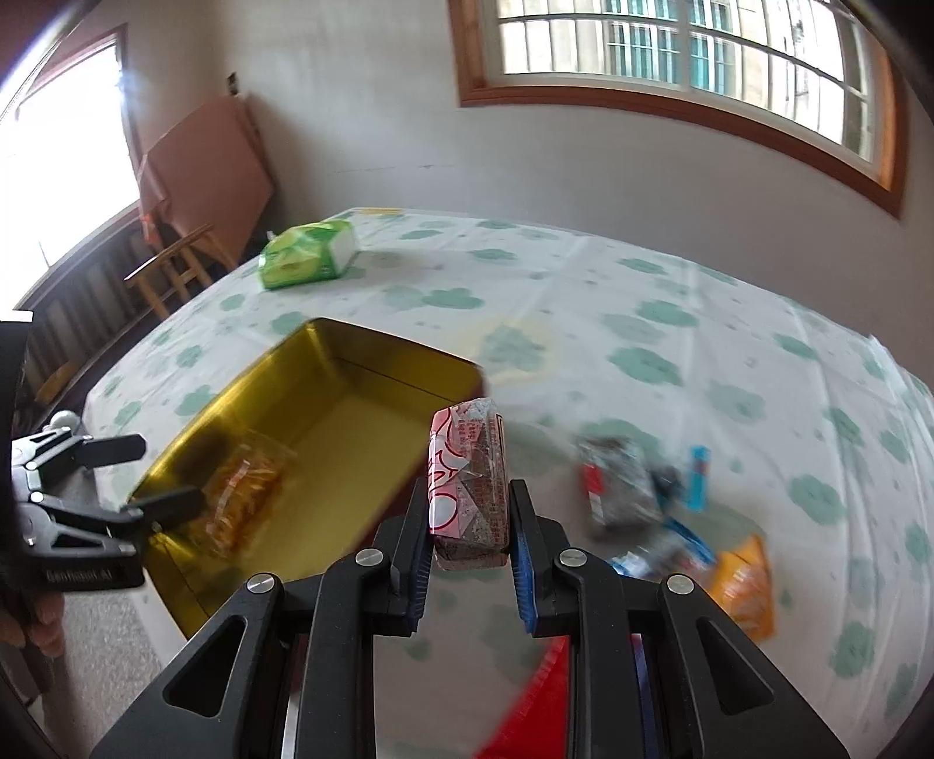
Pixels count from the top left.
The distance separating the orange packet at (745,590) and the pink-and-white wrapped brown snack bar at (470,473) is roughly 15.5 centimetres.
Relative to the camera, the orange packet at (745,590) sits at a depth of 11.8 centimetres.
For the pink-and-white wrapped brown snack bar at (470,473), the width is 2.3 centimetres.
